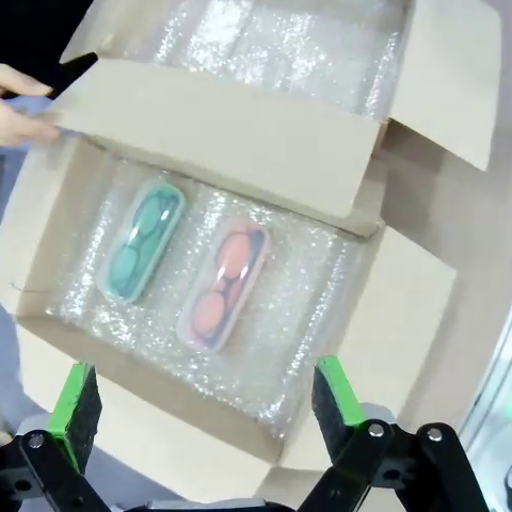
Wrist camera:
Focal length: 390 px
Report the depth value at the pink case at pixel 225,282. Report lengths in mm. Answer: 465mm from the camera.
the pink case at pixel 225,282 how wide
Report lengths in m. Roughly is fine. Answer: I'd put it at 0.06m.
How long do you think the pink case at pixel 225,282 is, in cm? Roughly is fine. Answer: 17cm end to end.
